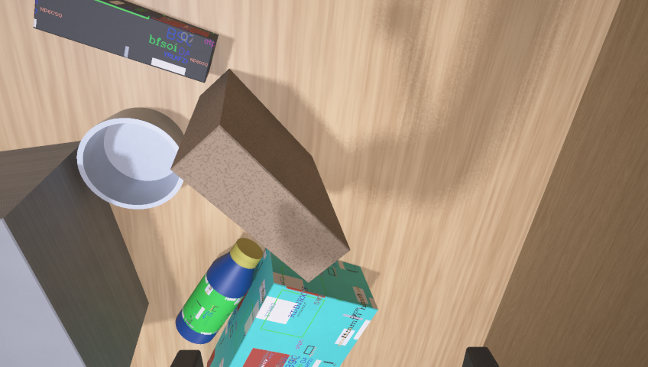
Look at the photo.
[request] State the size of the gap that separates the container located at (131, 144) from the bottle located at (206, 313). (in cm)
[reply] 8.1
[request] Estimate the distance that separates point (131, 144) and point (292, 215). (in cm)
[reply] 19.3
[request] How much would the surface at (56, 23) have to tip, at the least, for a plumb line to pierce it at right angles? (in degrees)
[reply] 0
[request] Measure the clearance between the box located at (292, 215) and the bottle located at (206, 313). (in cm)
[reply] 7.4
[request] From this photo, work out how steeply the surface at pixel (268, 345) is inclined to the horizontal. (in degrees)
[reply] 0
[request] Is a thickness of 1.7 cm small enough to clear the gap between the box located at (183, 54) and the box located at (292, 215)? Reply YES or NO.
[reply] NO.
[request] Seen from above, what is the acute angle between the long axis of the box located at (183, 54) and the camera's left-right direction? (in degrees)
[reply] 21
